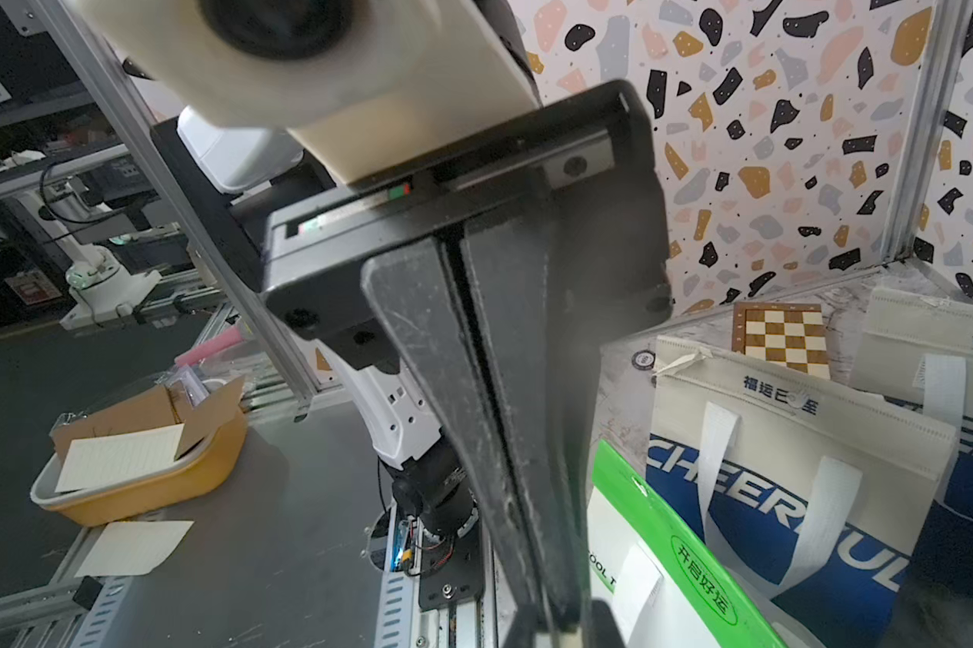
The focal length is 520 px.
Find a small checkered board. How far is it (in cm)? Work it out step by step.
Pixel: (776, 330)
Edges: (733, 337), (825, 341)
Size in the image = √((825 − 733)² + (341 − 337)²) = 92 px
Real size ≈ 11.9 cm
Depth = focal length × real size / size in the image = 520 × 11.9 / 92 = 67.3 cm
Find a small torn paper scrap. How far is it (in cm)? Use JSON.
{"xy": [135, 544], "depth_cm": 68.1}
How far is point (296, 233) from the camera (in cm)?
12.1
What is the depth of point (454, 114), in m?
0.115
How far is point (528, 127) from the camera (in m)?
0.120
